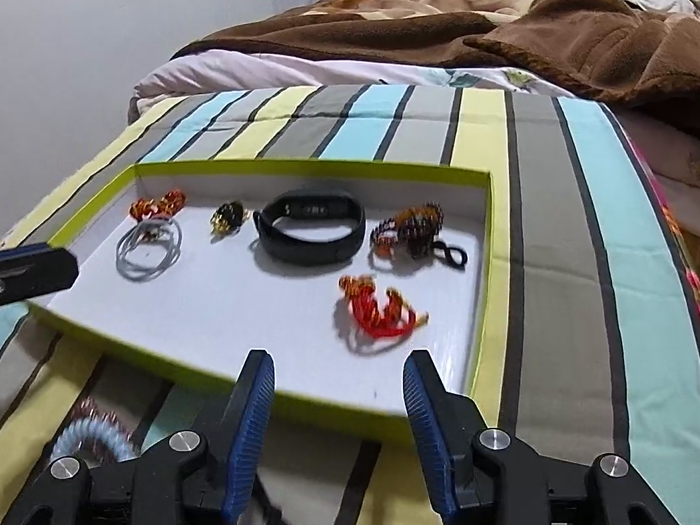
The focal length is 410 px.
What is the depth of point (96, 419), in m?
0.15
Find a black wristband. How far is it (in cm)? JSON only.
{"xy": [303, 205], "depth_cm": 25.1}
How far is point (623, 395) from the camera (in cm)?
13.8
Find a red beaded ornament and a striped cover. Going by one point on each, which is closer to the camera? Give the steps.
Red beaded ornament: pixel (399, 319), depth ~ 18.8 cm
Striped cover: pixel (599, 343), depth ~ 16.0 cm
Comparison: 16.0 < 18.8
Answer: striped cover
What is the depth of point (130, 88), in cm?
128.0
